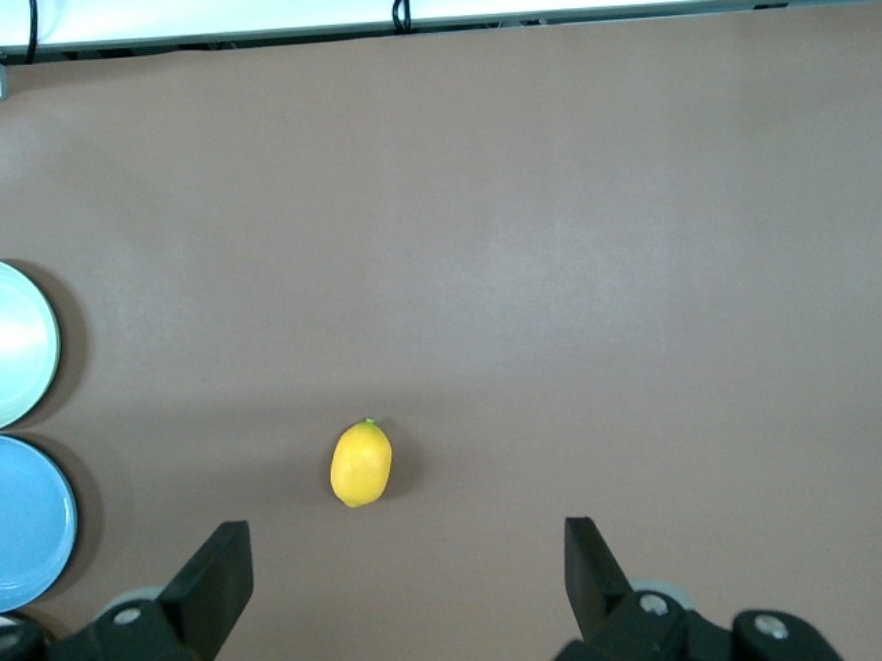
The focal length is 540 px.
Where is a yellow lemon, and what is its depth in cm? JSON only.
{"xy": [363, 463], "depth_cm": 53.7}
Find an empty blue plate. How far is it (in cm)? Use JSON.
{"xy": [28, 523], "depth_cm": 60.4}
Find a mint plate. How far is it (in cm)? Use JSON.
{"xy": [21, 346], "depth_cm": 59.7}
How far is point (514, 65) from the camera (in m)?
0.587
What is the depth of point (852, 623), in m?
0.578
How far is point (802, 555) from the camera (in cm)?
58.0
